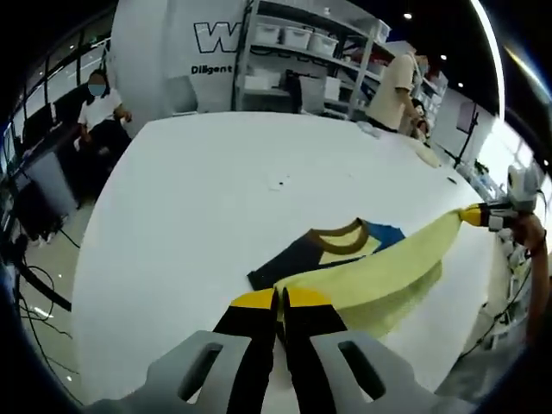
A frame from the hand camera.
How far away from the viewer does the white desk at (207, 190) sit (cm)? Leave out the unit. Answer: 37.4
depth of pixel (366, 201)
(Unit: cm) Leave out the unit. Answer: 44.1
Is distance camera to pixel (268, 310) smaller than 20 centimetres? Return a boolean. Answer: true
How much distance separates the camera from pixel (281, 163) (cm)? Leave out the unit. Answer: 49.7
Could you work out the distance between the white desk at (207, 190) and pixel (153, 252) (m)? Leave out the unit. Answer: 0.178
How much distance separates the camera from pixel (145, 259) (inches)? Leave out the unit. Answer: 9.2
